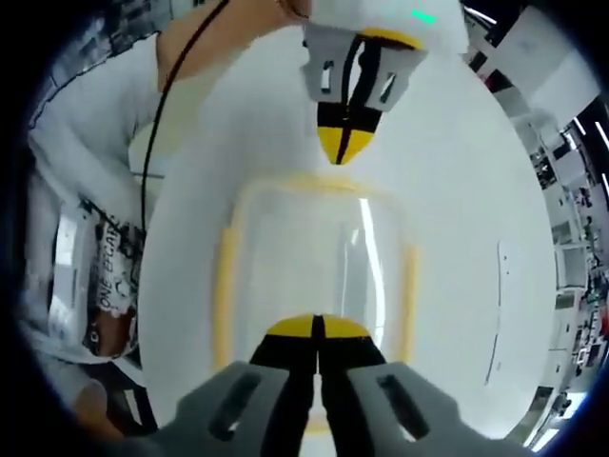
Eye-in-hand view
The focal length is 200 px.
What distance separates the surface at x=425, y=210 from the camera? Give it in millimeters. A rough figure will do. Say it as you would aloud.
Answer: Two hundred fifty-one millimetres.
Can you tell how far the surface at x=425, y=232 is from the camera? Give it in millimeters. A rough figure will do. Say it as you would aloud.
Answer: Two hundred forty-two millimetres.
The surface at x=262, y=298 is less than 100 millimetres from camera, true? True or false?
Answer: False.
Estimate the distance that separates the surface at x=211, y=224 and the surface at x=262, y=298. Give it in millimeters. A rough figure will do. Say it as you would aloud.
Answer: One hundred millimetres.
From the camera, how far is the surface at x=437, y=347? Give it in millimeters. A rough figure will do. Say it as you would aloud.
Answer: Two hundred millimetres.
